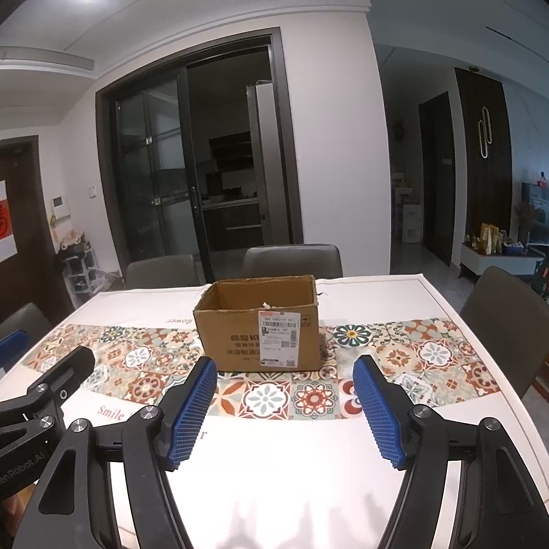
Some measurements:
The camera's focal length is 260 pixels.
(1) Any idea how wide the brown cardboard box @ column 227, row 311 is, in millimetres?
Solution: It's about 226 millimetres across.
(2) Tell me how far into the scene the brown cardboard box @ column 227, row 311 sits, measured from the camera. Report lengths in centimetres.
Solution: I'd say 45.7 centimetres.
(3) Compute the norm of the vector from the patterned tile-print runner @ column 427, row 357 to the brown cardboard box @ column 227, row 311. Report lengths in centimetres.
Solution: I'd say 42.4 centimetres.
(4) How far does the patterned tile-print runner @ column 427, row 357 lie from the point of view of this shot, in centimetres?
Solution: Around 48.9 centimetres.
